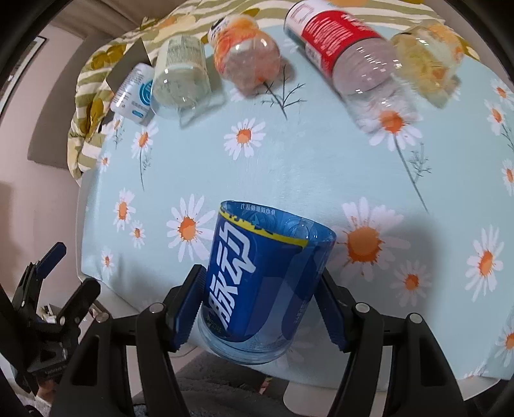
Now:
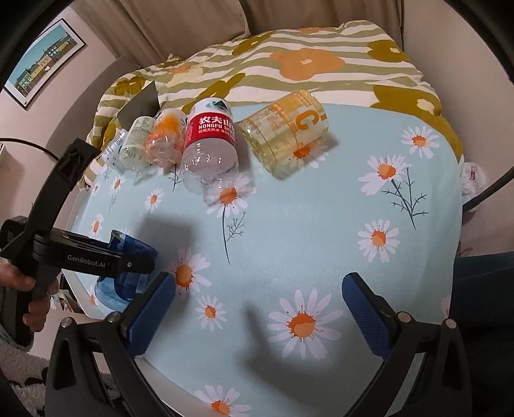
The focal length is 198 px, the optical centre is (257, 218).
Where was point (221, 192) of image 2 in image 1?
[379, 115]
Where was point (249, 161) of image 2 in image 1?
[393, 80]
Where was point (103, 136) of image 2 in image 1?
[90, 115]
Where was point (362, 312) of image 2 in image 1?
on the gripper
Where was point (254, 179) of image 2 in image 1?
[413, 103]
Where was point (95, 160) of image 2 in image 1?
[87, 143]
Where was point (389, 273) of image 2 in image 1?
out of view
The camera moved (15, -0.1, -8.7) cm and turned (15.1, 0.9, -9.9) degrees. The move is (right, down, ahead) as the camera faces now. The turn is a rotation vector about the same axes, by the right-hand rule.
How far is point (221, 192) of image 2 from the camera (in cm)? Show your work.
In image 1: (379, 115)
Lens distortion: too large to triangulate
Estimated depth ≈ 22.7 cm
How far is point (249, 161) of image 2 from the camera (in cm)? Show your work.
In image 1: (393, 80)
Lens distortion: too large to triangulate
Estimated depth ≈ 23.1 cm
